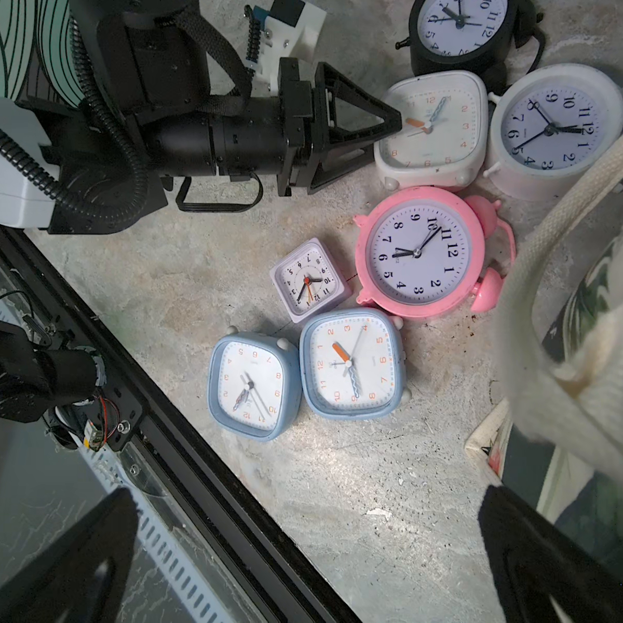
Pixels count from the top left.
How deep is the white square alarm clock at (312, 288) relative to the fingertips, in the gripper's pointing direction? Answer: 26.1 cm
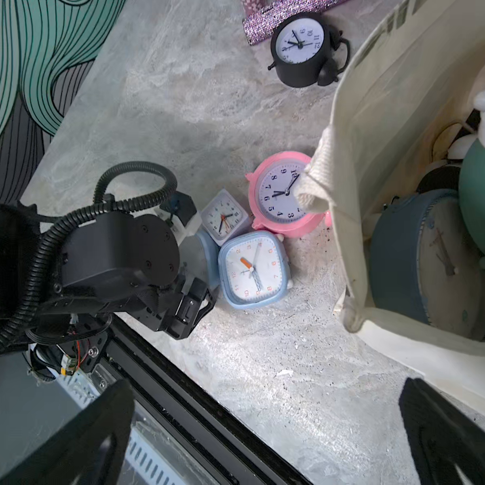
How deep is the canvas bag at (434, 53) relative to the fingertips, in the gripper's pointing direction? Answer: 15.9 cm
